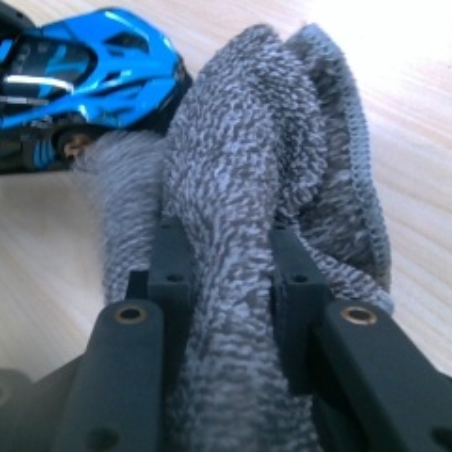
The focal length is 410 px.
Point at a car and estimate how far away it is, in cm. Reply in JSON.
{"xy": [85, 78], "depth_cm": 14.6}
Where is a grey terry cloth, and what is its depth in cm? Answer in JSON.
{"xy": [260, 157], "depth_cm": 9.6}
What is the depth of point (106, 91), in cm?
14.2
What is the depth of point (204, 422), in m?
0.069
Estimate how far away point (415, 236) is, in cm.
16.8
